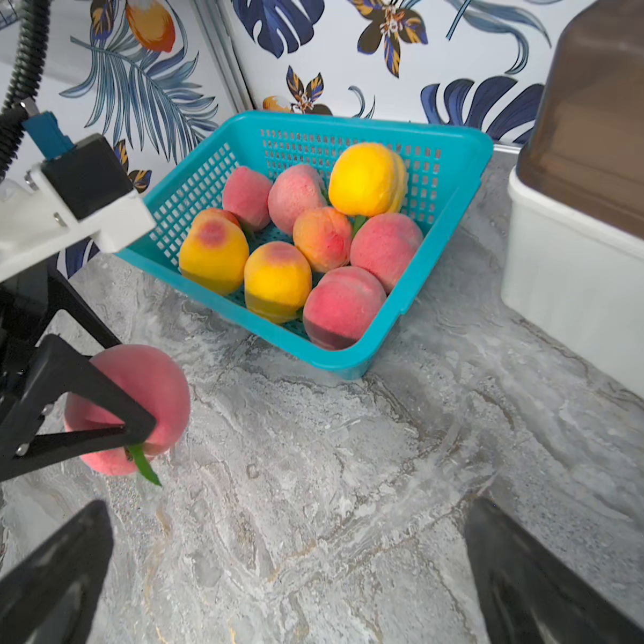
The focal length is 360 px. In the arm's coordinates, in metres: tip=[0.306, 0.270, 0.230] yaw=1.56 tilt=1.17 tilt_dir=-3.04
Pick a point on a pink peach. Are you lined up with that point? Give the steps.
Pink peach: pixel (295, 195)
Going straight down, the gripper lands at: (374, 591)
Gap right in the picture ~ -0.037 m
Gap up in the picture ~ 0.349 m
Picture right, in the arm's axes = (cos(yaw), sin(yaw)) = (cos(1.56), sin(1.56)) = (0.011, 1.000)
Picture up, in the arm's axes = (-sin(yaw), cos(yaw)) = (-1.000, 0.011)
Move = gap right * picture right + gap up * picture up = -0.037 * (0.011, 1.000) + 0.349 * (-1.000, 0.011) = (-0.349, -0.033) m
Target = tip + move = (0.306, 0.270) + (-0.349, -0.033) = (-0.043, 0.237) m
Length of the move = sqrt((-0.349)**2 + (-0.033)**2) = 0.351 m
Lined up (within 0.02 m)? 0.351 >= 0.02, so no
